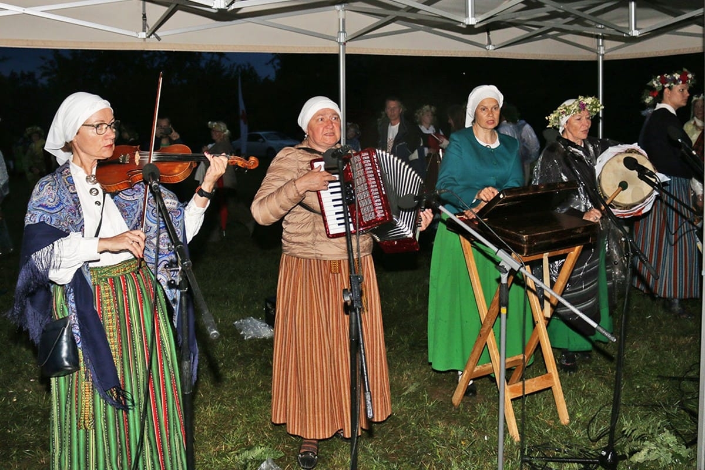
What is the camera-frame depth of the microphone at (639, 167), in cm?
390.4
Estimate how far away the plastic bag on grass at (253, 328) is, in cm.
671.1
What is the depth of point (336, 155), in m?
3.186
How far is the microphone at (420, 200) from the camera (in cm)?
335.7
